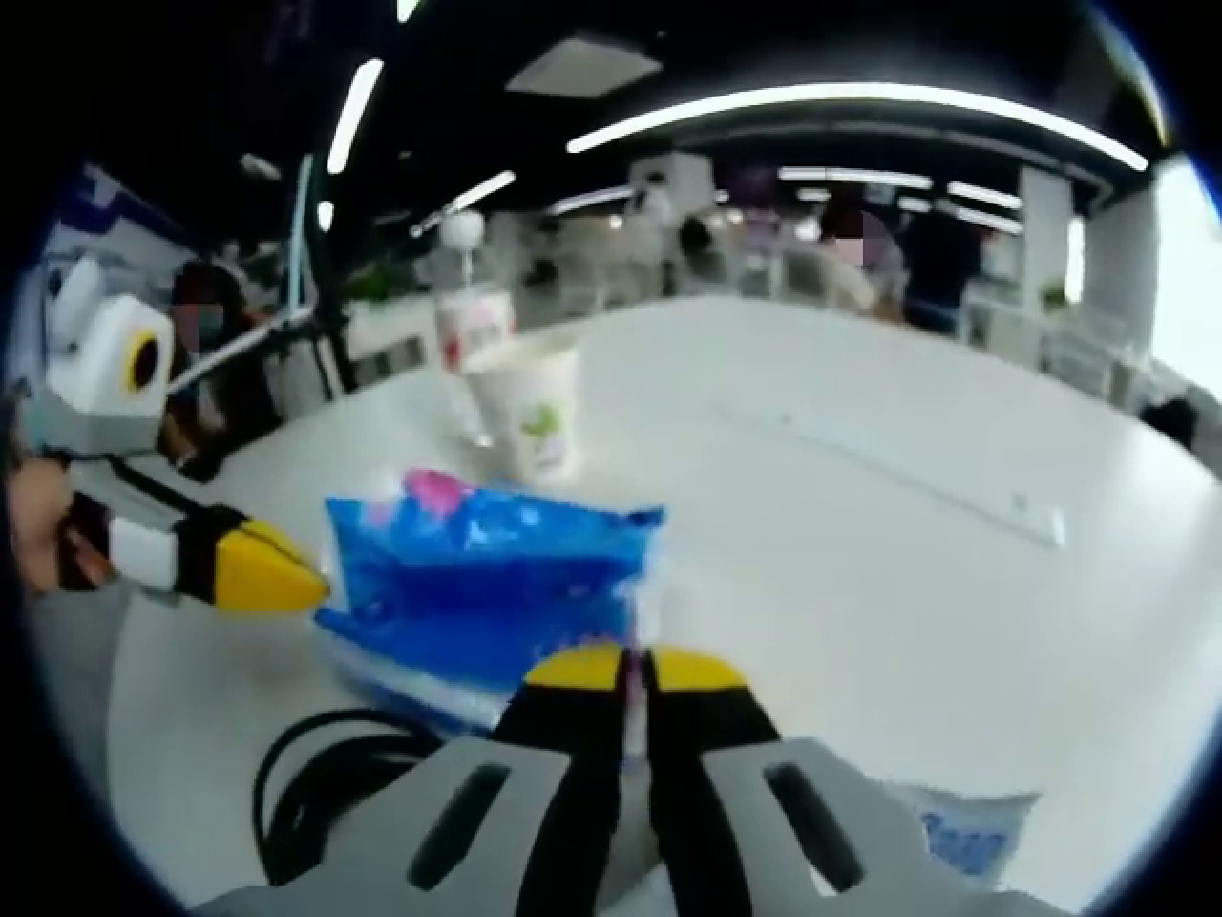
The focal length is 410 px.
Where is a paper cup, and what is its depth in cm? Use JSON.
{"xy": [524, 377], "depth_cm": 20.3}
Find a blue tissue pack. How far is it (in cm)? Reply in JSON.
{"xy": [472, 583], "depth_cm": 12.9}
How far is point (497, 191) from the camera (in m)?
4.116
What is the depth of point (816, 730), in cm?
10.4
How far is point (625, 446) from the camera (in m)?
0.286
